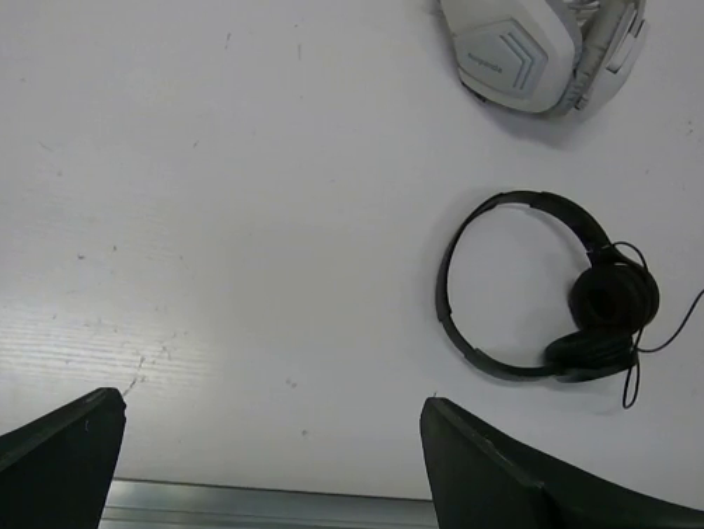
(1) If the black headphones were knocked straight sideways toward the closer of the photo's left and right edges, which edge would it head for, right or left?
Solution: right
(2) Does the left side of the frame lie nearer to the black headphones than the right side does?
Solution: no
